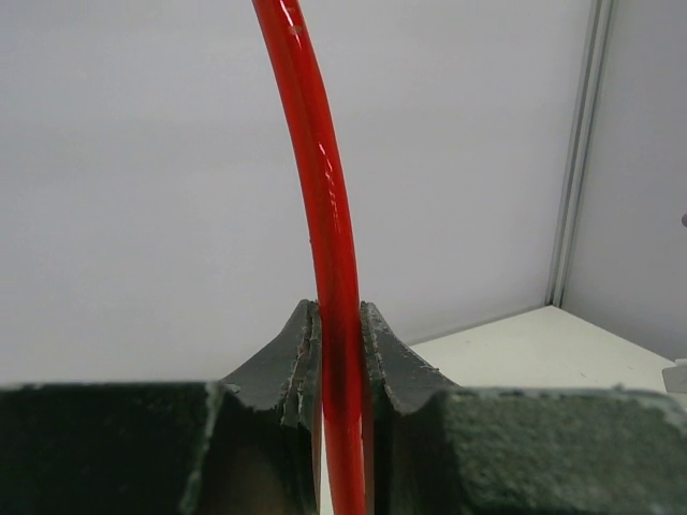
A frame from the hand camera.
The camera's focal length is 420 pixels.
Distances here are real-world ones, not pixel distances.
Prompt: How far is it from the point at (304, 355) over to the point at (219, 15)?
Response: About 54.8 cm.

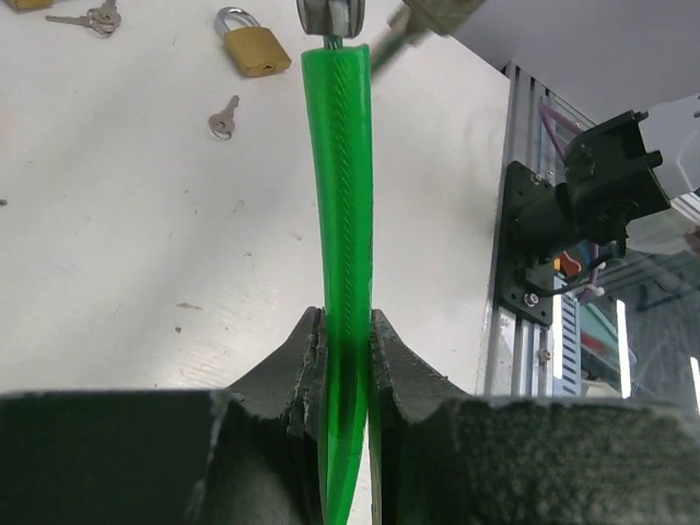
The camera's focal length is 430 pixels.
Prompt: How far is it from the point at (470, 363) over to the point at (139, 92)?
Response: About 34.0 cm.

